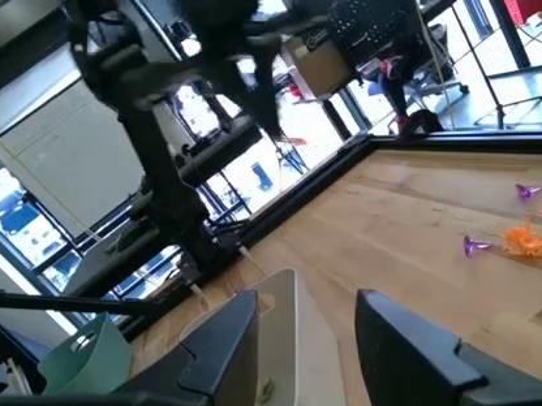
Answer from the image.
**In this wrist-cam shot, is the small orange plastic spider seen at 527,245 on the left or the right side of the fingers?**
right

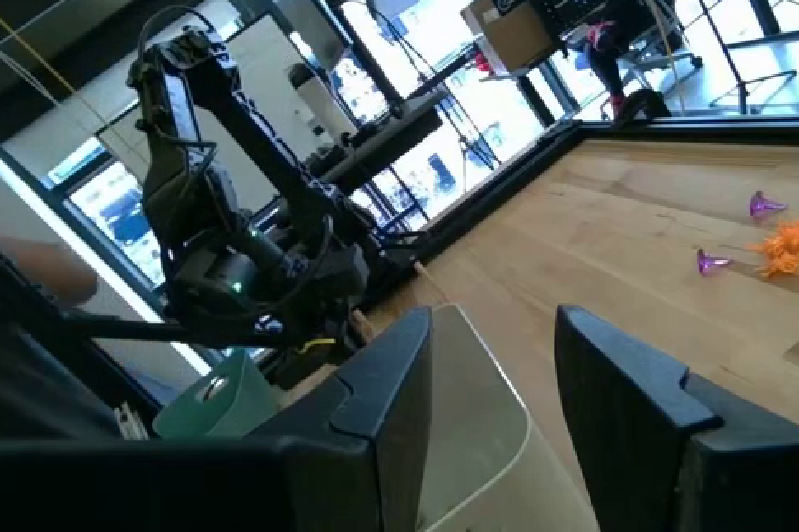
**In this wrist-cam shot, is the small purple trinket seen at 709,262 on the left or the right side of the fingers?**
right

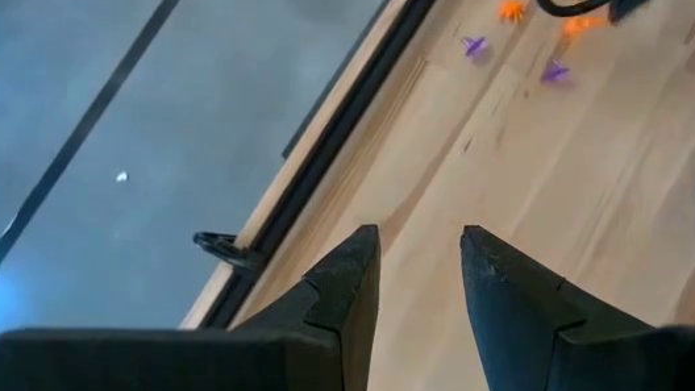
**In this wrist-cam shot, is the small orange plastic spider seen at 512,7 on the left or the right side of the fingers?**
right

